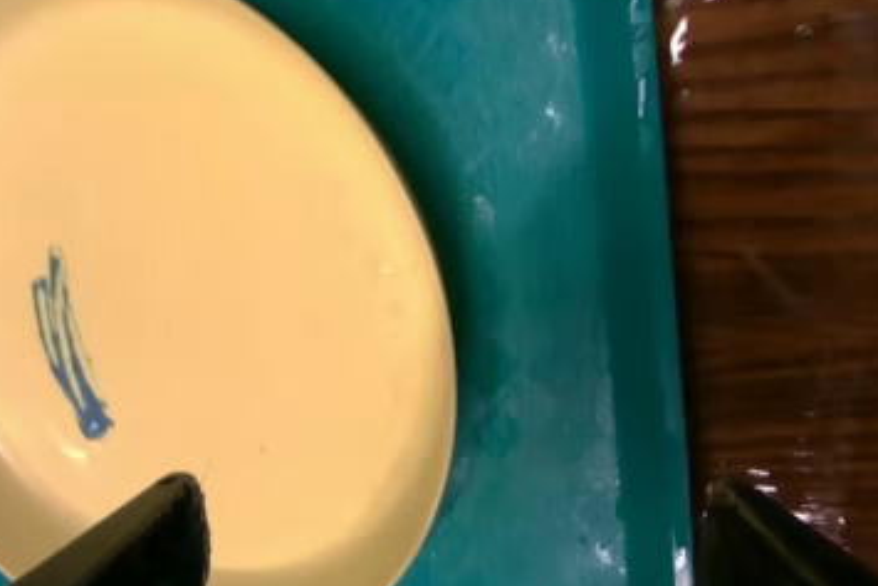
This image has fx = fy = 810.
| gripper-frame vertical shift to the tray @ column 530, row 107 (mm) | 22 up |
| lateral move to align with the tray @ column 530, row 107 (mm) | 17 right |
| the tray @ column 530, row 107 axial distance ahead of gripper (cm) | 9.7 |
